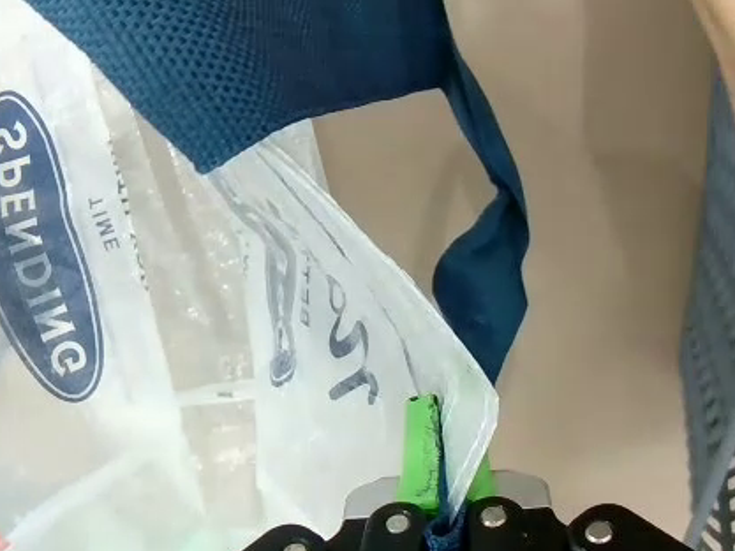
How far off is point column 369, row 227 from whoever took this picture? 32.0 centimeters
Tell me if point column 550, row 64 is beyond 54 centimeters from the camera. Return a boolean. false
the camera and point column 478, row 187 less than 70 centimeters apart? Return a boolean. true
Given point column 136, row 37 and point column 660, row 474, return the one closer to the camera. point column 136, row 37
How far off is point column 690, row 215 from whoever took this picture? 26.4 centimeters
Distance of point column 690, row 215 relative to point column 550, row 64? 9.1 centimeters
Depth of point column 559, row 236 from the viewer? 28.8 centimeters
